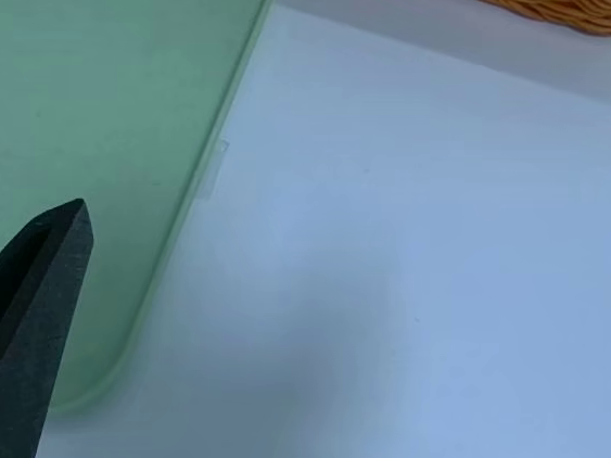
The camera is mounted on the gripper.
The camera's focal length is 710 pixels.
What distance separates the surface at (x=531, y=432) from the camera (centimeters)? Roughly 27.5 cm from the viewpoint.
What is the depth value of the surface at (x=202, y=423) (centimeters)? Somewhere near 26.3 cm.
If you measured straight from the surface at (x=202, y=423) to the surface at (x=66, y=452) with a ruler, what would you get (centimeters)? Somewhere around 5.0 cm.
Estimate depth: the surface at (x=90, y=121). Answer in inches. The camera is 12.3 in from the surface at (x=90, y=121).
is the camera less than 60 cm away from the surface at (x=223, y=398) Yep
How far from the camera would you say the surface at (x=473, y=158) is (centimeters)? It's about 32.7 cm away.
